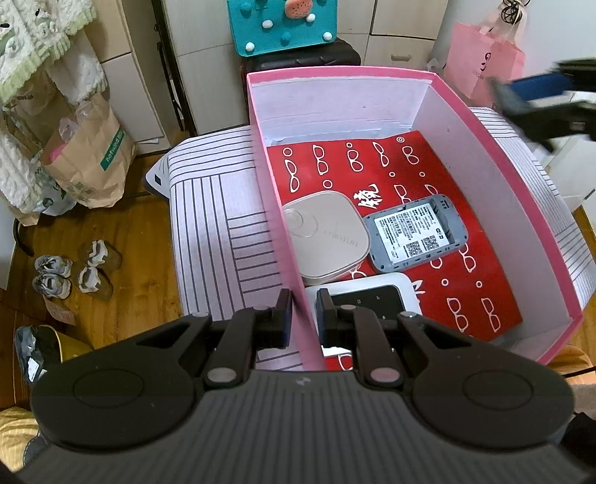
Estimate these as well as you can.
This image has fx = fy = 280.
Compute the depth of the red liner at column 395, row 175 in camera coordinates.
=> 28.8 cm.
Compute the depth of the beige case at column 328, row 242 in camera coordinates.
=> 22.6 cm.
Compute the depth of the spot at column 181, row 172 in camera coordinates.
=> 29.2 cm.
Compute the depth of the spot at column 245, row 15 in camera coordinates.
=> 54.0 cm.
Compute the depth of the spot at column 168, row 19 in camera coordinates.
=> 59.5 cm.
